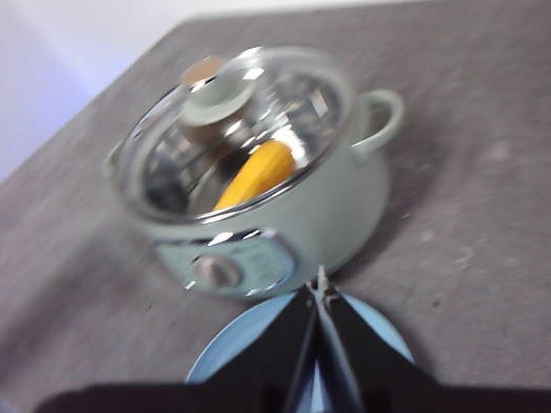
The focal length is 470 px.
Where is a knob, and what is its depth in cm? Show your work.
Location: (214, 270)
Edge pixels: (194, 271), (241, 271)
Apparent size = 241 - 194 = 47 px
True size ~ 4.1 cm
Distance = focal length * true size / apparent size = 470 * 4.1 / 47 = 41.0 cm
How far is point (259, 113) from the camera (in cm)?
52.5
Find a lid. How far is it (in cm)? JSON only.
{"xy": [287, 95], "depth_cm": 50.3}
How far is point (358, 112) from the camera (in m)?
0.393
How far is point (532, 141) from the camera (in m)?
0.482
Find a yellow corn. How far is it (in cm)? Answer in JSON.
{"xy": [270, 166], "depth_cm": 46.4}
